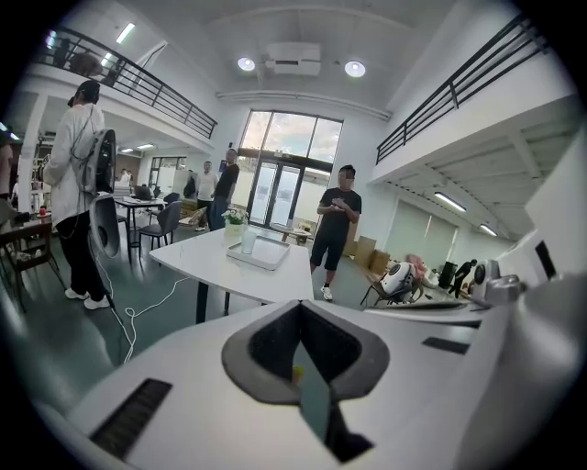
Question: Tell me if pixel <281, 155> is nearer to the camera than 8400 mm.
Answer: Yes

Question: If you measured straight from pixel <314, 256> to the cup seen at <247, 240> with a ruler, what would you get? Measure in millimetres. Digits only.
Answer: 1278

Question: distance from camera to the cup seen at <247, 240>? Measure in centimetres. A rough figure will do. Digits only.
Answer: 66

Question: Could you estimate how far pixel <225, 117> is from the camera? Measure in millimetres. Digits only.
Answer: 4062

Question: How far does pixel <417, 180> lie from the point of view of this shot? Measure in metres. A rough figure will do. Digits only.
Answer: 2.69

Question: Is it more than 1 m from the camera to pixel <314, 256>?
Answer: Yes

